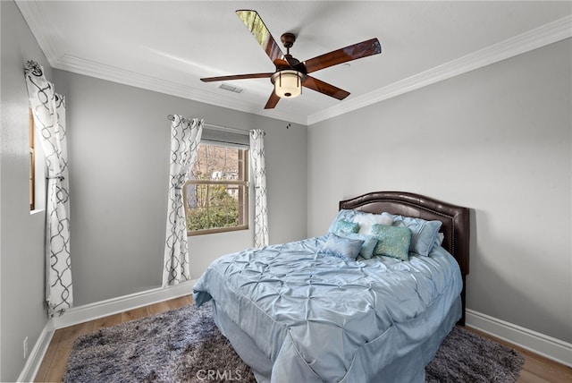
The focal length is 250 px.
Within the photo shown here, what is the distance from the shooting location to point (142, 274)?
118 inches

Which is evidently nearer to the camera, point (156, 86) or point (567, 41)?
point (567, 41)

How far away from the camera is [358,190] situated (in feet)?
12.1

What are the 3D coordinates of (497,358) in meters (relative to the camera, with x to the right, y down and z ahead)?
(1.72, 1.36, 2.04)

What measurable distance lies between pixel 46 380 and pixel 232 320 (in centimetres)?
138

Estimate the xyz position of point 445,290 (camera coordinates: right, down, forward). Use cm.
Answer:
(135, 83, 211)

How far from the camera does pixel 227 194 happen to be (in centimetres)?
376

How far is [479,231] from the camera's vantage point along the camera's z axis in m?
2.51

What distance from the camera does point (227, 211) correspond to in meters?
3.78

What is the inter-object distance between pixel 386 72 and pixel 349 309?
2560 millimetres

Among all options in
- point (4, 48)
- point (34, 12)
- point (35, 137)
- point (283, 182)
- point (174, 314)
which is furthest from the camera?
point (283, 182)

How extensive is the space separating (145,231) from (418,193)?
330cm

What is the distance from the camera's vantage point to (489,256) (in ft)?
8.02

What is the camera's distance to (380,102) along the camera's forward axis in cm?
339

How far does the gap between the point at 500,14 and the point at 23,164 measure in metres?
3.73

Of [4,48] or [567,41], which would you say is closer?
[4,48]

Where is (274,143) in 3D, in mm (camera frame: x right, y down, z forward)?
(-184, -789, 4129)

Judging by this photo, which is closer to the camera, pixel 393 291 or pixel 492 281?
pixel 393 291

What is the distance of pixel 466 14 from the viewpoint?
6.29ft

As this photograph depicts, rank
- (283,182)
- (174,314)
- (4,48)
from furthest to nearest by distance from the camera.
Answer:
(283,182)
(174,314)
(4,48)

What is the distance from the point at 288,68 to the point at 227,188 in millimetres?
2234

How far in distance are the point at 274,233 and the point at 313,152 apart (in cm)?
156

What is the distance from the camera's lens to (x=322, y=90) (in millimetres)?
2258
